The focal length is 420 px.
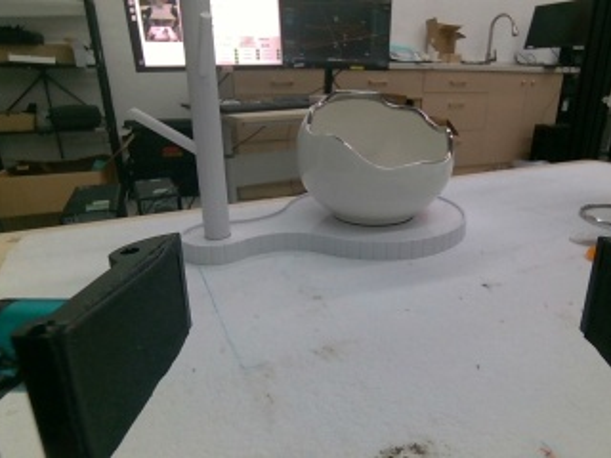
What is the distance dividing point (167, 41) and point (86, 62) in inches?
57.31

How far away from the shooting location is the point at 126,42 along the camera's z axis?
2.705 metres

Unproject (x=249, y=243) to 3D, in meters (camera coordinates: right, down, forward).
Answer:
(-0.043, 0.011, 0.334)

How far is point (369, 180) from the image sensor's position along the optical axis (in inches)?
12.24

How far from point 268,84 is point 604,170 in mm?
2152

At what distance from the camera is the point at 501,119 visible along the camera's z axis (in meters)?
3.117

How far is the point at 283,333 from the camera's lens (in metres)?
0.236

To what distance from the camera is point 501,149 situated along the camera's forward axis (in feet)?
10.557

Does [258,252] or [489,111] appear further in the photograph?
[489,111]

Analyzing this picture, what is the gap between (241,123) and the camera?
1413 millimetres

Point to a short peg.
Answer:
(161,132)

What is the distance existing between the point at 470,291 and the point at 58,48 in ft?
9.484

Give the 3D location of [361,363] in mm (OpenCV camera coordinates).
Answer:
(29, 68, 208)

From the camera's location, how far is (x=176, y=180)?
275.8 cm

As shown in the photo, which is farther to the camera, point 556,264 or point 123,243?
point 123,243

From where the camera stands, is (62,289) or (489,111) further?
(489,111)

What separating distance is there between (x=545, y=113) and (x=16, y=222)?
3691 millimetres

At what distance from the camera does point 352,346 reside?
22.1 cm
